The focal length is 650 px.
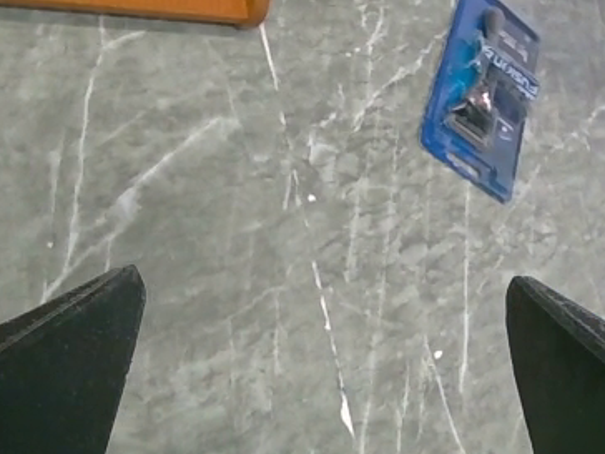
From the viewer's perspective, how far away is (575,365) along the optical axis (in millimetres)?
101

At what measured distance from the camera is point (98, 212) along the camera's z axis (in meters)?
0.360

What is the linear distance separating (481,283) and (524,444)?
124 mm

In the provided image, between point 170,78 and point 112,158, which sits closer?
point 112,158

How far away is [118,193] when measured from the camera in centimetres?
36.7

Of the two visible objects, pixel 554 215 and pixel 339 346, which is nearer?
pixel 339 346

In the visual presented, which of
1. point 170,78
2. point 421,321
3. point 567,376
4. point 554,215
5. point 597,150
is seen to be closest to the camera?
point 567,376

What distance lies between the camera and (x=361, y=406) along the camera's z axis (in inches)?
16.31

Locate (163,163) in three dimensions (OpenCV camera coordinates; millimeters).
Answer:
(-80, -37, 385)

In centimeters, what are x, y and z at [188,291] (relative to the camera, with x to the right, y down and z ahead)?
(-6.4, 3.6, 37.5)

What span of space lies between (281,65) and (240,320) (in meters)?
0.176

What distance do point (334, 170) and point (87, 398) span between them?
33.6cm

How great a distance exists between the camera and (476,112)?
51.6 centimetres

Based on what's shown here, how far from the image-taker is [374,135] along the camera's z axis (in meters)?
0.473

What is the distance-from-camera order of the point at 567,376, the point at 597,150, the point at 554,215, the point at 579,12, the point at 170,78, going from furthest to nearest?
the point at 579,12, the point at 597,150, the point at 554,215, the point at 170,78, the point at 567,376

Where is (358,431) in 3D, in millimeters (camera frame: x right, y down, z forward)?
(35, 128, 409)

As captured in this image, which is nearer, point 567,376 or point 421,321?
point 567,376

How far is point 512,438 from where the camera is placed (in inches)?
18.64

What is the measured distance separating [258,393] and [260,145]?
15.4 centimetres

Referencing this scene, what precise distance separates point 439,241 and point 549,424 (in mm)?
372

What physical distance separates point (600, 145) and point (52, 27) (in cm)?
50.6

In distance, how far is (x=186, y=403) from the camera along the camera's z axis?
14.13 inches

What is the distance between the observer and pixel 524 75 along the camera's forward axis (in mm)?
538
